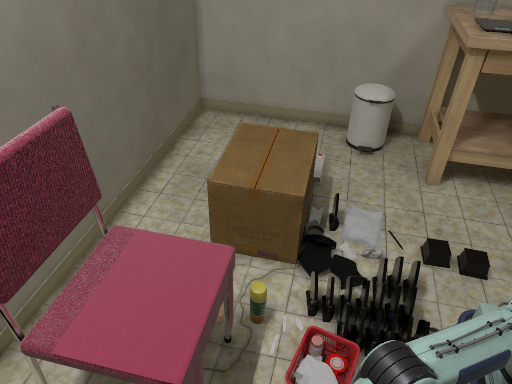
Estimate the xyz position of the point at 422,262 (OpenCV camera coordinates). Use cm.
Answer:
(75.8, 32.1, 184.1)

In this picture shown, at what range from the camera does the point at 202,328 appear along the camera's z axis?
99.9 centimetres

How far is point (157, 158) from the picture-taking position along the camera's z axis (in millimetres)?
2442

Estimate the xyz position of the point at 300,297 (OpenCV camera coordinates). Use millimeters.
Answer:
(183, 435, 1666)

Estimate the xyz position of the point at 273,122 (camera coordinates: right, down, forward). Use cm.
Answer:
(12.7, -50.3, 292.4)

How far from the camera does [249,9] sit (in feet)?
8.546

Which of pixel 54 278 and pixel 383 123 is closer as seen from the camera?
pixel 54 278

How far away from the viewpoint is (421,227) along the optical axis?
6.679 ft

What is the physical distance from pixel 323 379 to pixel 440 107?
197.8 cm

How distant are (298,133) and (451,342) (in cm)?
140.4

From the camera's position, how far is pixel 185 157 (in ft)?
8.245

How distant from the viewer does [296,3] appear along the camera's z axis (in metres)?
2.520

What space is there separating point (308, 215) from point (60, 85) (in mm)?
1265

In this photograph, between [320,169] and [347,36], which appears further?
[347,36]

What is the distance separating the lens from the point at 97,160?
1834 millimetres

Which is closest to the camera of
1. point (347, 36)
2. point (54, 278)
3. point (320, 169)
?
point (54, 278)

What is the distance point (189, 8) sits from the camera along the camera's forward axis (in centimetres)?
258.0

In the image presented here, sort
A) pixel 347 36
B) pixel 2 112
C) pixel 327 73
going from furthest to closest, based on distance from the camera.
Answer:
pixel 327 73 > pixel 347 36 > pixel 2 112

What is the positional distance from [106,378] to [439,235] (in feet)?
5.238

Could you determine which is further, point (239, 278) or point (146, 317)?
point (239, 278)

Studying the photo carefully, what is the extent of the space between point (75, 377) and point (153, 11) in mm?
1751

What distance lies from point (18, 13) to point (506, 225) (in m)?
2.297

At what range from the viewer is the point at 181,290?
109.2 centimetres
